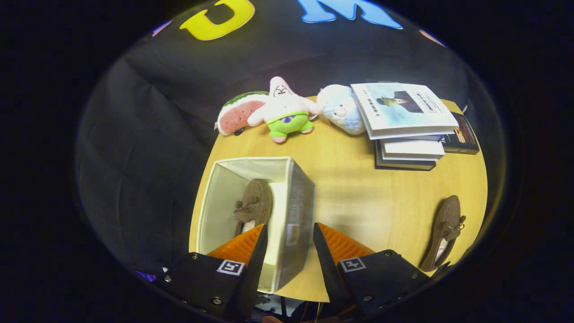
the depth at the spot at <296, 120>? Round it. 15 inches
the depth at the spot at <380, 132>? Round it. 9 inches
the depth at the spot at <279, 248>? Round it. 7 inches
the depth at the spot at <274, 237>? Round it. 13 inches
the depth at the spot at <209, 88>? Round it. 22 inches
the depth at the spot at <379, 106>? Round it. 9 inches
